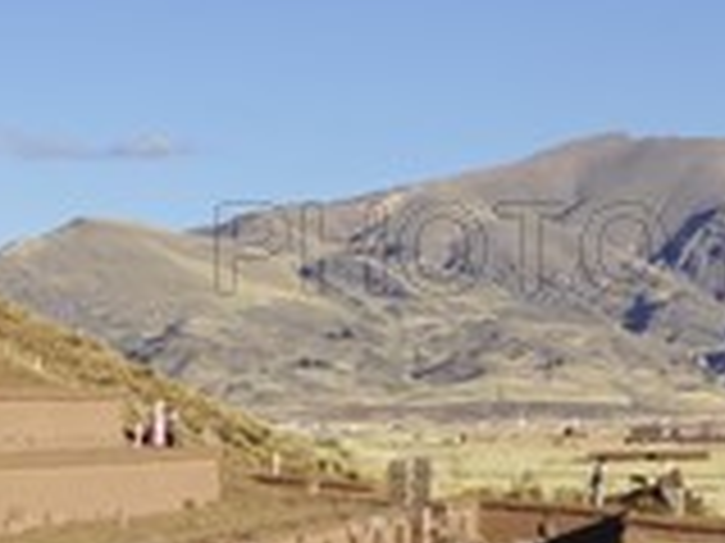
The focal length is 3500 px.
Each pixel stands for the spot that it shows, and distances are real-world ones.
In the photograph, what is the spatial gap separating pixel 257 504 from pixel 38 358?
1095cm

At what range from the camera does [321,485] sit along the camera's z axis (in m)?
46.5

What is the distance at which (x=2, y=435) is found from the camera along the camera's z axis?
111 ft

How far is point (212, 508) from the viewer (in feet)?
128

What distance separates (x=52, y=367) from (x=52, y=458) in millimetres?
17846

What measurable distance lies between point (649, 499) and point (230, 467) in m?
7.49

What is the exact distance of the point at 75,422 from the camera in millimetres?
36766

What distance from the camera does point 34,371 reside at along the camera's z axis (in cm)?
4822

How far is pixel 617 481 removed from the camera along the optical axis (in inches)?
3113

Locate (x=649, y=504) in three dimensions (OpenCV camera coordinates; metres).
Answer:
(4.15, 3.37, 50.48)

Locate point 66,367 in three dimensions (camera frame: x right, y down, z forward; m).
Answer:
(-4.34, 1.41, 51.95)

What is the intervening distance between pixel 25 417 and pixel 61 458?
1454 millimetres

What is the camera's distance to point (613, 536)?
45.5 metres

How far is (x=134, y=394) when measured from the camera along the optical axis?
5216cm

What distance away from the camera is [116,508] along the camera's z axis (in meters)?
35.4

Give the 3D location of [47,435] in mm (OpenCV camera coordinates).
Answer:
(-3152, 1654, 35523)
